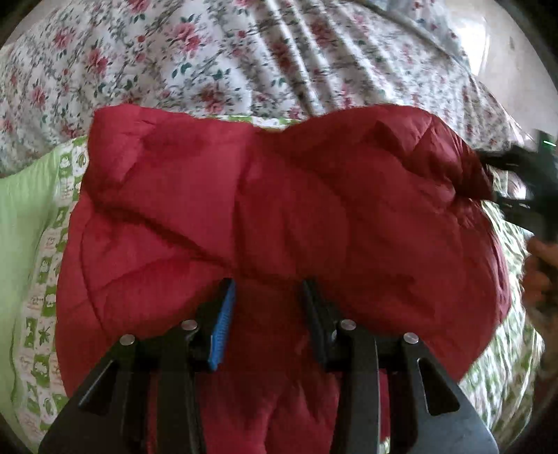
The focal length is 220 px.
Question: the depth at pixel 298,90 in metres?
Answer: Roughly 0.290 m.

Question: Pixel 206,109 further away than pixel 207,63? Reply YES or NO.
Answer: YES.

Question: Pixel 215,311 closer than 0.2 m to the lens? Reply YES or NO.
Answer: YES.

